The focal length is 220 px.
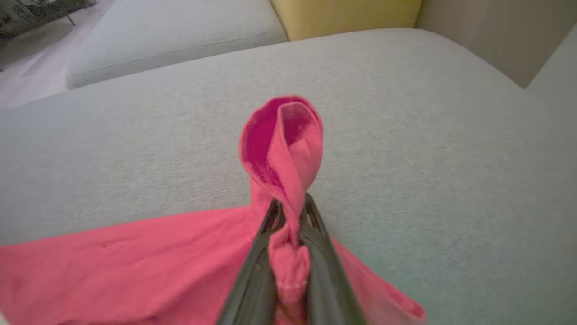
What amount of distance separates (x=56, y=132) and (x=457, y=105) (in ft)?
1.721

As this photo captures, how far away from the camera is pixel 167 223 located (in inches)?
7.08

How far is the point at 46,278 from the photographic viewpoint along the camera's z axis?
15.8 centimetres

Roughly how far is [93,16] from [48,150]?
283.9 cm

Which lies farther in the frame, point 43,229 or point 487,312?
point 43,229

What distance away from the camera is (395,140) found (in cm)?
22.8

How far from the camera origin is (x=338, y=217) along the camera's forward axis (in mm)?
189

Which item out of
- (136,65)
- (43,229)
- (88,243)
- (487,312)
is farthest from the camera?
(136,65)

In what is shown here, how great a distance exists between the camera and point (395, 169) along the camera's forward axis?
0.210 meters

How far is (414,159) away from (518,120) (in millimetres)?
140

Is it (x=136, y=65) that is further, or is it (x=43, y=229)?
(x=136, y=65)

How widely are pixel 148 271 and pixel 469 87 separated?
0.389m

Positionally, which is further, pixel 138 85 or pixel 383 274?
pixel 138 85

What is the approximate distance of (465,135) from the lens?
0.226 metres

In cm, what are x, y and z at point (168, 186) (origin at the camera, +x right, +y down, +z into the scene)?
(-11.9, 0.5, 21.9)

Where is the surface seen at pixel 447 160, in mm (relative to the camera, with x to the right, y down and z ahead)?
(152, -19, 211)

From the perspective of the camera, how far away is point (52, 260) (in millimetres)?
167

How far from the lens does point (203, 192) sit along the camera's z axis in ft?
0.692

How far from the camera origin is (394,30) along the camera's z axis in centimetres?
39.3

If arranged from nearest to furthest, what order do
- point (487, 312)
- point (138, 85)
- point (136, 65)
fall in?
point (487, 312), point (138, 85), point (136, 65)

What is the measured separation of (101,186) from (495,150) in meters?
0.401

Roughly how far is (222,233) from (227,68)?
282 millimetres

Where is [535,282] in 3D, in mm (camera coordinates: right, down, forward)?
(180, 74, 152)
